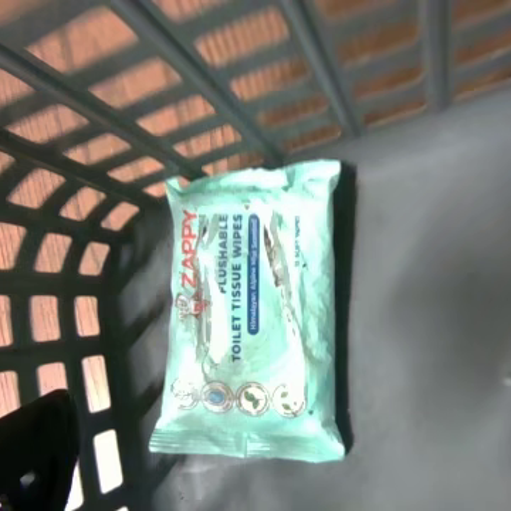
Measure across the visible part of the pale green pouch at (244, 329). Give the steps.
Real size: about 12.5 cm
Endpoints: (242, 170), (247, 456)
Size in pixels = sqrt((247 - 242)^2 + (456 - 170)^2) = 286 px
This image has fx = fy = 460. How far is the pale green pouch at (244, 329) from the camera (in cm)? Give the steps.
Distance from the camera = focal length * real size / size in pixels = 460 * 12.5 / 286 = 20.1 cm
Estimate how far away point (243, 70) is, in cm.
14.4
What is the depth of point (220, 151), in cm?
19.3
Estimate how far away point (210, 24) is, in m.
0.123
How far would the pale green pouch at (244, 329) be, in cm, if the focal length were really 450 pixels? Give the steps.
Distance from the camera = focal length * real size / size in pixels = 450 * 12.5 / 286 = 19.7 cm
